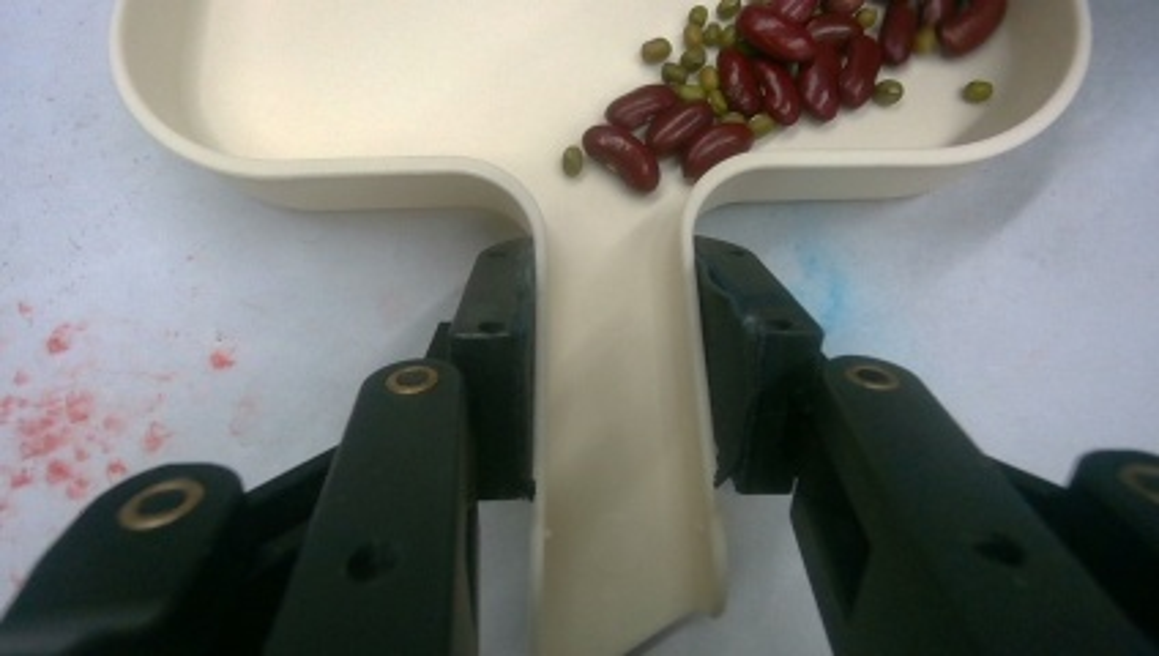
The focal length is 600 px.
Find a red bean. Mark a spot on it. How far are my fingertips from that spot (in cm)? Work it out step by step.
Where the fingertips would meet: pixel (606, 302), depth ≈ 10.8 cm
Red bean: pixel (613, 146), depth ≈ 10.4 cm
Ahead = object depth − fingertip depth = 10.4 − 10.8 = -0.4 cm
Right of the fingertips ≈ 0.1 cm
Down from the fingertips ≈ -2.7 cm
Distance = √(ahead² + right² + down²) = √((-0.4)² + 0.1² + (-2.7)²) = 2.7 cm
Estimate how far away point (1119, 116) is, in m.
0.12
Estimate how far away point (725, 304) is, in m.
0.08
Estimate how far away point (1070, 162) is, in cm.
11.8
